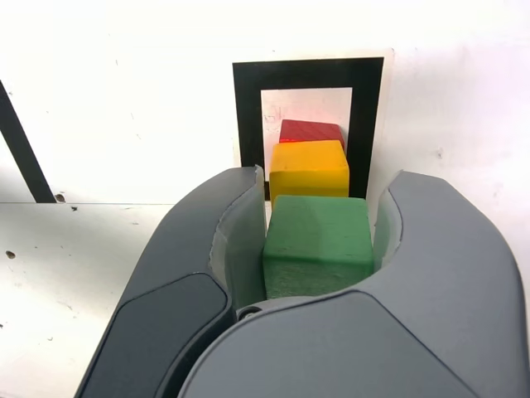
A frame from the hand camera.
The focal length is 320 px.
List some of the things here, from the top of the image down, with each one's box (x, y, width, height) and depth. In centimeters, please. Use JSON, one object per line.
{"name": "red block", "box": [279, 119, 65, 30], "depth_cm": 21.2}
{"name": "yellow block", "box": [269, 140, 80, 66], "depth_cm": 16.6}

